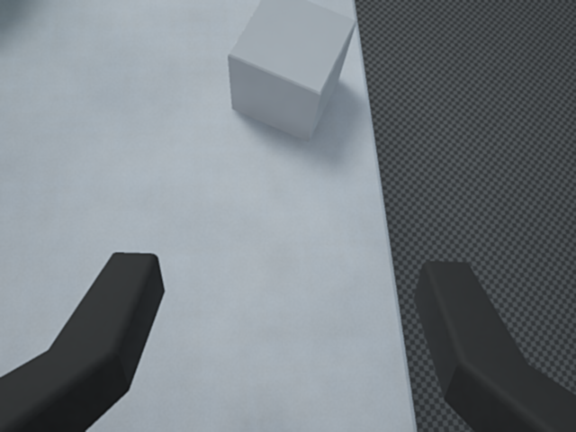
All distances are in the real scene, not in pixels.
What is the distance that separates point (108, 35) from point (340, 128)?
0.121 m

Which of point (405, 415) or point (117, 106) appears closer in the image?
point (405, 415)

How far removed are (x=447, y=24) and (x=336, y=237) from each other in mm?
1141

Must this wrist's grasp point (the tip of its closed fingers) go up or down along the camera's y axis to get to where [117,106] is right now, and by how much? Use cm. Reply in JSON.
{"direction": "up", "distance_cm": 6.3}

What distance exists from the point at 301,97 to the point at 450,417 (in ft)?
2.780

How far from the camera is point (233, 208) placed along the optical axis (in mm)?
187

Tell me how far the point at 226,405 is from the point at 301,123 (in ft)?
0.386

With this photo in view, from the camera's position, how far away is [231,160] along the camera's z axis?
19.4 centimetres

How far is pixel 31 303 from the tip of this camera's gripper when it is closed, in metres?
0.128

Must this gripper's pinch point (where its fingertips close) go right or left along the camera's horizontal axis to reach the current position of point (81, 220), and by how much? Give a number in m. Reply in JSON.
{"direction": "left", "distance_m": 0.086}

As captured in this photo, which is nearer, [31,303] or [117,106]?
[31,303]

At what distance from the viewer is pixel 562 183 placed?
1009mm

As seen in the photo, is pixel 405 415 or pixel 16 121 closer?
pixel 405 415

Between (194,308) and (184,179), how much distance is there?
5.6 centimetres

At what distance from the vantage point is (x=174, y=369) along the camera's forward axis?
0.165 meters

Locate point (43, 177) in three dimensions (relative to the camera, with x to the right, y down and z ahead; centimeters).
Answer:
(-10.4, -1.6, 18.5)

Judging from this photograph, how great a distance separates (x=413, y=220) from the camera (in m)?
0.952

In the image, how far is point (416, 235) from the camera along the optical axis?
3.088 feet

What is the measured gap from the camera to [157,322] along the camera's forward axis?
17.0cm

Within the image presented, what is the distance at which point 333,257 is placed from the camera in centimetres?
18.4

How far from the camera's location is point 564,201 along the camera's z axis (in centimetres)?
99.5

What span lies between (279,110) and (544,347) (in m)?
0.933

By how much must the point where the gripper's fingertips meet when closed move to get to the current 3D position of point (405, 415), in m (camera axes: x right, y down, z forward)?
(0.045, 0.063, 0.074)

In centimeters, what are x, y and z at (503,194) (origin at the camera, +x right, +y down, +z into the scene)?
(49.2, -4.8, 98.8)

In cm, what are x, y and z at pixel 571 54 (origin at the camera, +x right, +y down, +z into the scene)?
(73.9, -42.2, 113.0)
